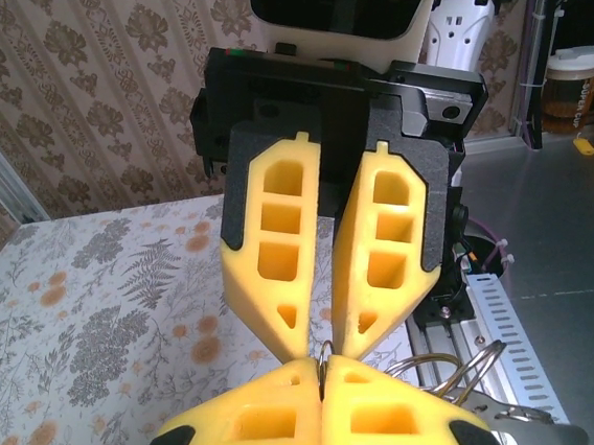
Question: Can you measure pixel (x=363, y=332) to pixel (x=201, y=14)? (in mm)
Answer: 667 mm

Question: I want to know how far pixel (x=130, y=398) is from the camera. (in mm)
Answer: 492 mm

Question: Find the distance between pixel (x=363, y=332) and the camera. (in mm)
Answer: 108 mm

Question: Estimate the camera's range to pixel (x=201, y=14). (in mm)
Answer: 646 mm

